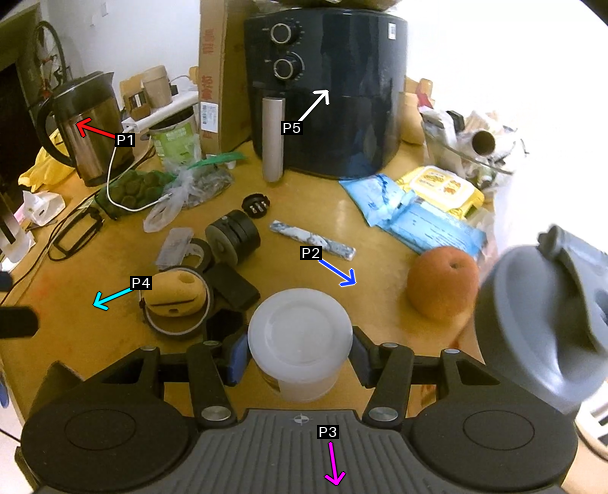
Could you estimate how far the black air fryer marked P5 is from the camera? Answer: around 0.345m
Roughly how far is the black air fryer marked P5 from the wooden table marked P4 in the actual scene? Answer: around 0.434m
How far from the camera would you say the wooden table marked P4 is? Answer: around 0.312m
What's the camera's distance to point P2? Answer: around 0.321m
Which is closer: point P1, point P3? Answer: point P3
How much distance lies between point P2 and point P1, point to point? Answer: around 0.651m
